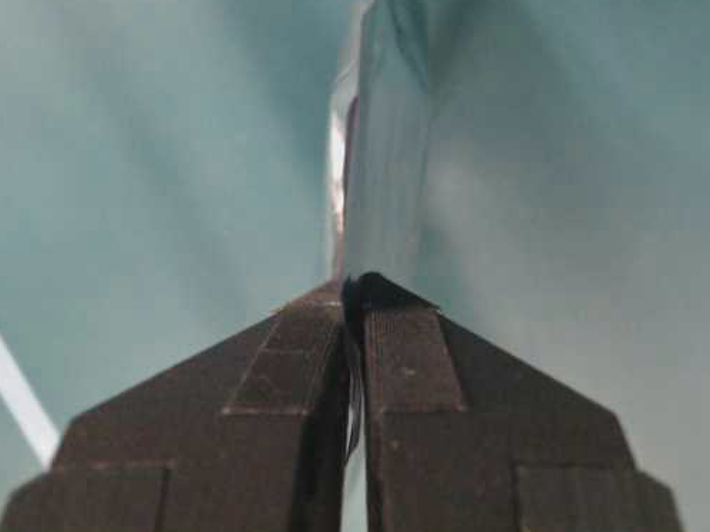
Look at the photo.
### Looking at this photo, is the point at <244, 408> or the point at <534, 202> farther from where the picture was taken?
point at <534, 202>

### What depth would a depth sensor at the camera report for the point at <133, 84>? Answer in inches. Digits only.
12.9

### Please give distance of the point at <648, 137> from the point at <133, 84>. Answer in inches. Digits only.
6.9

